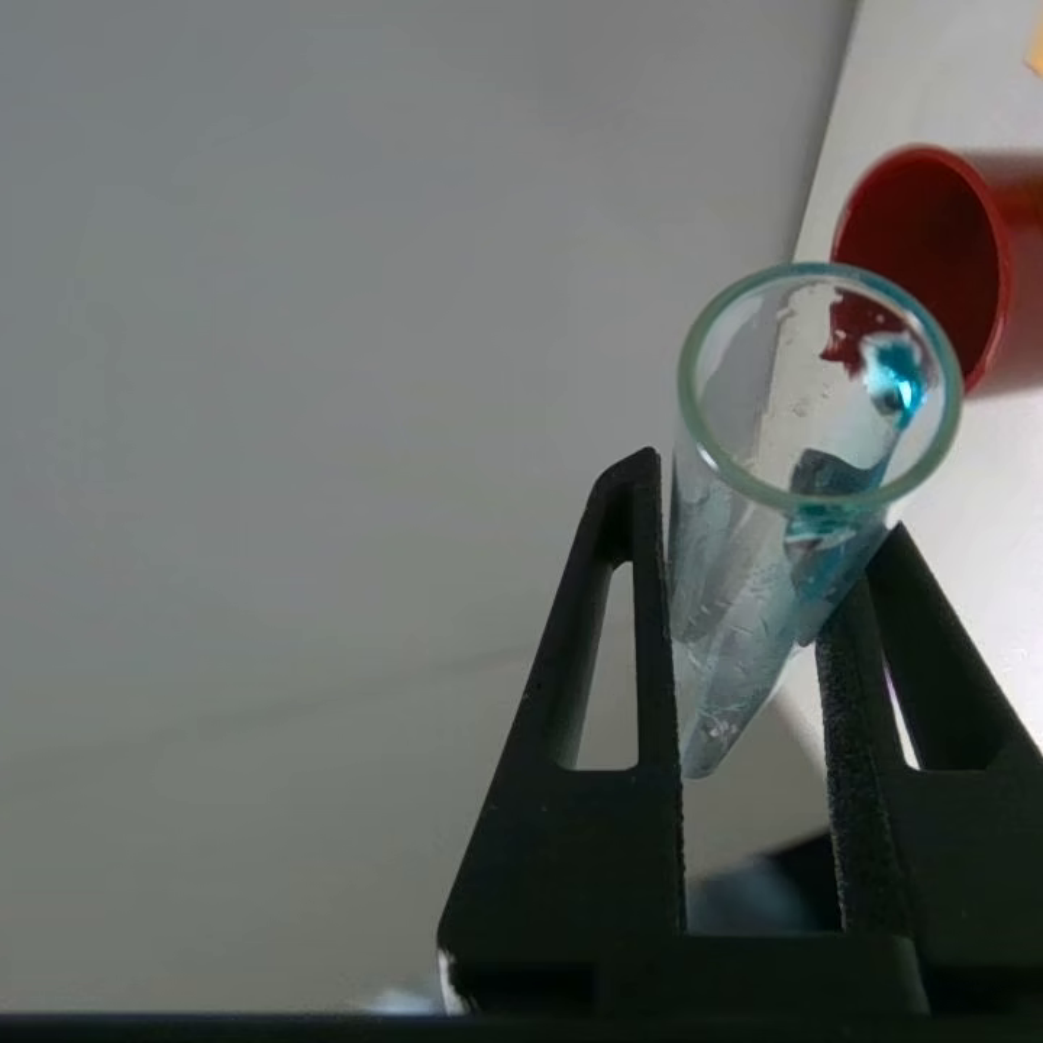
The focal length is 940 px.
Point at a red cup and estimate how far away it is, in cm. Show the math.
Pixel: (1037, 268)
Edge pixels: (999, 394), (1019, 157)
Apparent size = sqrt((1019 - 999)**2 + (394 - 157)**2) = 238 px
Actual size ~ 7.2 cm
Distance from the camera = focal length * actual size / apparent size = 940 * 7.2 / 238 = 28.4 cm
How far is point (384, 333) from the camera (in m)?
0.431
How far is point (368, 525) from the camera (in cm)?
49.8
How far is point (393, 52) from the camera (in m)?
0.356
